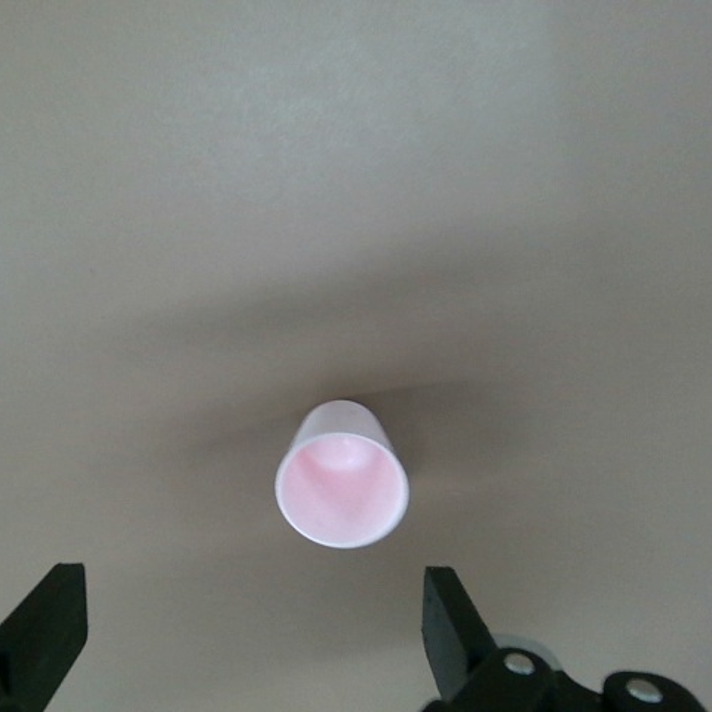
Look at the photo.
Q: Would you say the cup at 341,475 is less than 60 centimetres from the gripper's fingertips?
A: Yes
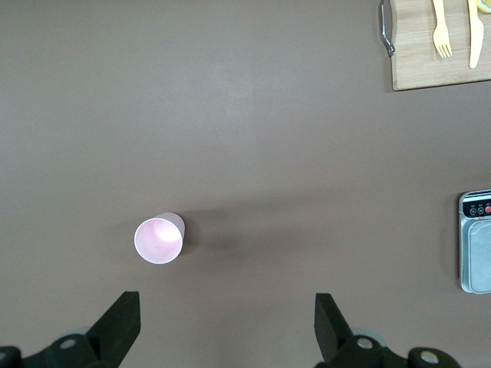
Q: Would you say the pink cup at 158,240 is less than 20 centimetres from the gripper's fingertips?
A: No
